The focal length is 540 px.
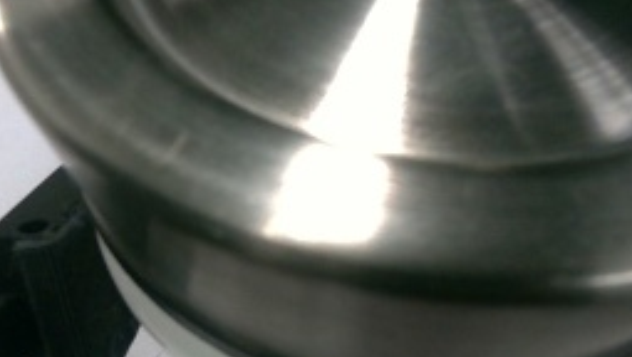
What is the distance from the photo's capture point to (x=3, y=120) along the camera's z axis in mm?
245

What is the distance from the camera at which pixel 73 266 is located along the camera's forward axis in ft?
0.25

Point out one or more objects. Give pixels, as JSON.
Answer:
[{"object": "steel lid", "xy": [412, 100]}]

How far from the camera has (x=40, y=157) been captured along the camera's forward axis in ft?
0.77

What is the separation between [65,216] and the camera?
0.08 meters
